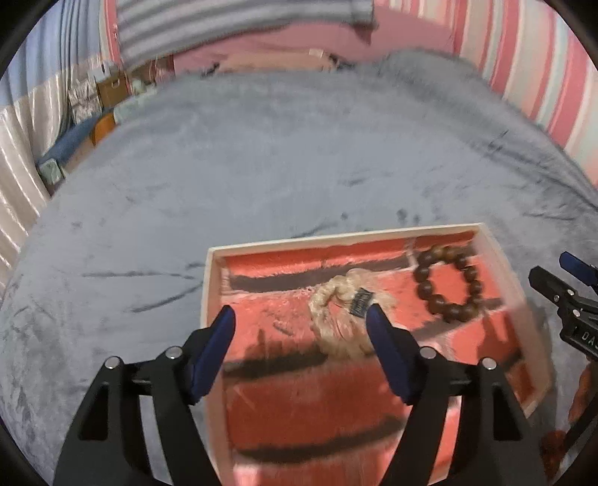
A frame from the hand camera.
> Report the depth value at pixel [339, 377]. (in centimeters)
It's roughly 16.4 centimeters from the lens.
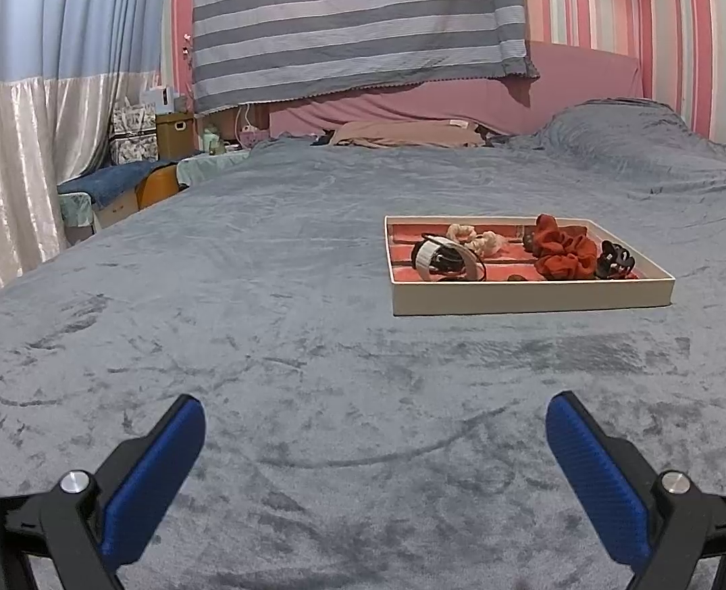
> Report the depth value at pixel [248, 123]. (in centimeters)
It's roughly 199.7 centimeters from the lens.
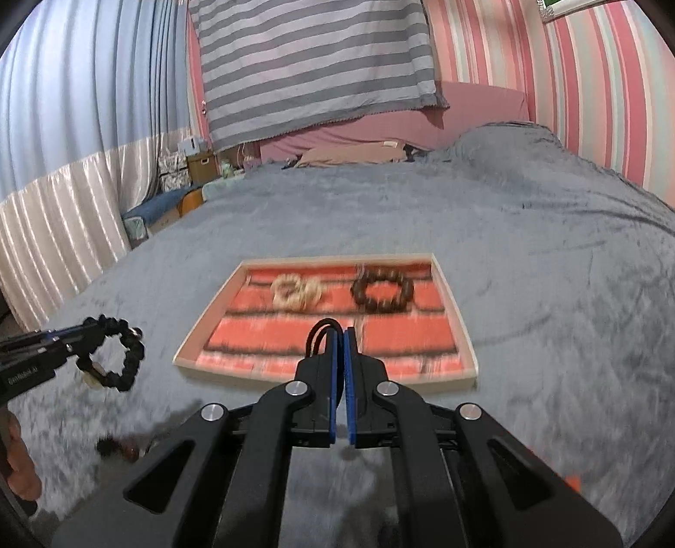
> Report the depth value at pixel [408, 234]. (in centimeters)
It's roughly 56.1 centimeters from the lens.
